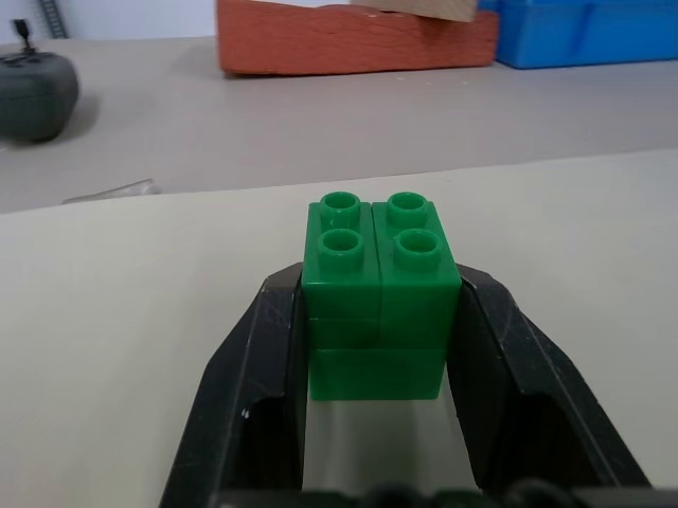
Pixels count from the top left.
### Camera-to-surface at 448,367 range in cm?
9.1

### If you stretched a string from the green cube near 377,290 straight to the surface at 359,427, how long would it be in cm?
3.3

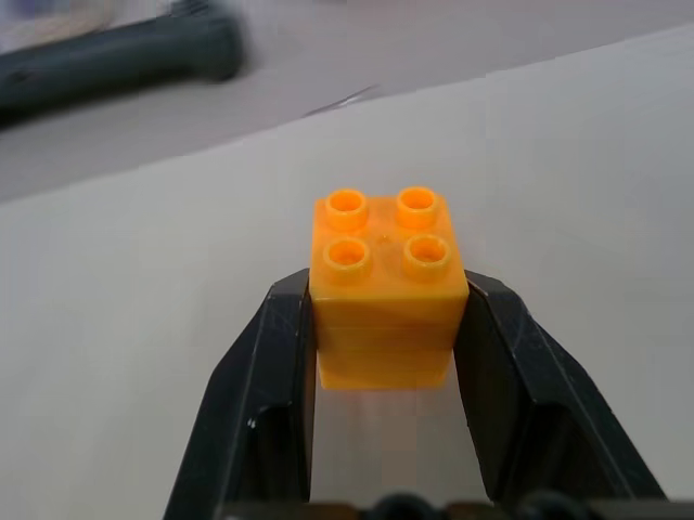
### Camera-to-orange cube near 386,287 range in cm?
8.0

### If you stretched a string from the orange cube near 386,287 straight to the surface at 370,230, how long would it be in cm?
1.6

